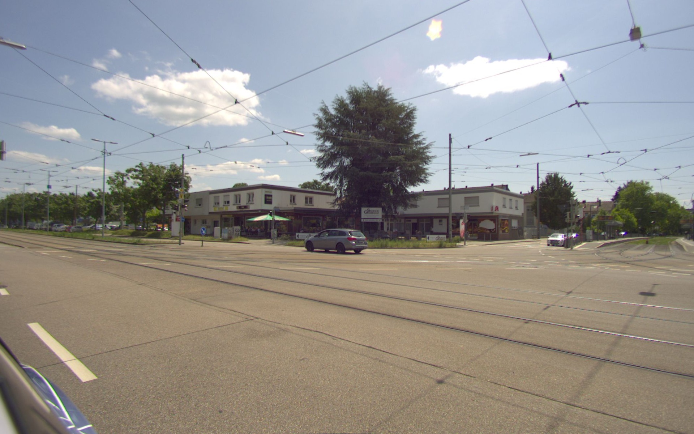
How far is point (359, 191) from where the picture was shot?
40910 millimetres

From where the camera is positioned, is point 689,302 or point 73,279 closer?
point 689,302

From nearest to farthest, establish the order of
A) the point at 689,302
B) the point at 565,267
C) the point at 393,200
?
1. the point at 689,302
2. the point at 565,267
3. the point at 393,200

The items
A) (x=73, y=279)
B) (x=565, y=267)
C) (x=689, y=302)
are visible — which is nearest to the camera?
(x=689, y=302)

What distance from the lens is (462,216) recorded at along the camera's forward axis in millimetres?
45622

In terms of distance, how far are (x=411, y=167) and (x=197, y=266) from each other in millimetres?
34611

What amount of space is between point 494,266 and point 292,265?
732cm

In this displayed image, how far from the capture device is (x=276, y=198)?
160 ft

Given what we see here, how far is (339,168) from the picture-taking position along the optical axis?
39899 mm

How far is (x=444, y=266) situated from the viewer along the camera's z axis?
42.9 feet

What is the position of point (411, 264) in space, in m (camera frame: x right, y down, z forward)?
(2.63, 1.79, 13.65)

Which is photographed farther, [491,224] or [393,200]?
[491,224]

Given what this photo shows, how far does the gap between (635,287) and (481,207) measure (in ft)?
139

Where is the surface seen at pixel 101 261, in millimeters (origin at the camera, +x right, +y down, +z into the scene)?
(-8958, 1645, 13454)

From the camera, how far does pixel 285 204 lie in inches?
1968

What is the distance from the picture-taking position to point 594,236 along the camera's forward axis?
48246 mm

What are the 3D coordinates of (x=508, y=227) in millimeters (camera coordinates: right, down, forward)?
(24410, 1619, 52795)

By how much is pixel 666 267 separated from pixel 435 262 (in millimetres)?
8669

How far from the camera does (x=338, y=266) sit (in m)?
12.8

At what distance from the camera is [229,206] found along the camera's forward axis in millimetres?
52302

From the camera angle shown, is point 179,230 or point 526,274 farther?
point 179,230

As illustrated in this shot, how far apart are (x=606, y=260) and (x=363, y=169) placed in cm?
2506

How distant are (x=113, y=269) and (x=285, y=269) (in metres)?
5.04
